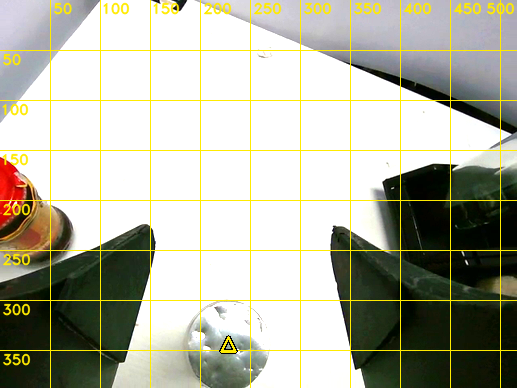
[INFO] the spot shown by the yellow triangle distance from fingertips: 10.2 cm
